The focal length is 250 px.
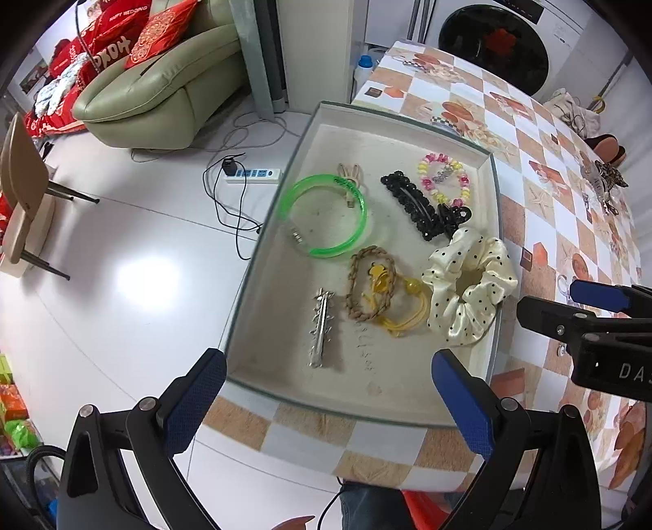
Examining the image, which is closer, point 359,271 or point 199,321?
point 359,271

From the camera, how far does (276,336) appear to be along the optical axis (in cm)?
20.0

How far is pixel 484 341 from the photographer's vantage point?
186 mm

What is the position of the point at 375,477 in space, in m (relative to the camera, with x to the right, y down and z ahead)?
(0.042, 0.176, 0.169)

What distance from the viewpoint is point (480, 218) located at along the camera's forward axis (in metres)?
0.234

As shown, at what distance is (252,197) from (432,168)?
0.757m

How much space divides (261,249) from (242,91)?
1.363m

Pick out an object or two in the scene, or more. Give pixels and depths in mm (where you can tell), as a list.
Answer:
- shallow grey tray (261, 253): 198 mm
- yellow tie (379, 285)
- black hair clip (412, 206): 223 mm
- sofa (163, 94): 485 mm
- power strip (253, 175): 864 mm
- cream dotted scrunchie (469, 285): 189 mm

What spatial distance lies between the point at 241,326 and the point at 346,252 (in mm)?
108

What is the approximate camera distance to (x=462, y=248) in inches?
6.72

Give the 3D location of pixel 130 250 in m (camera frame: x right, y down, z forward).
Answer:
(-0.842, -0.117, 0.817)

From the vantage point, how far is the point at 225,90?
75.8cm

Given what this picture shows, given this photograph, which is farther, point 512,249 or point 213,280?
point 213,280

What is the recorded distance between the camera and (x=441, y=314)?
0.191m

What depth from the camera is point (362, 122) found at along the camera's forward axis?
0.246 m

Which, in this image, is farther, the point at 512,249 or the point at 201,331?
the point at 201,331

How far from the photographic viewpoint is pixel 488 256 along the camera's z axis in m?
0.174

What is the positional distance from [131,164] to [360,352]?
147.2cm
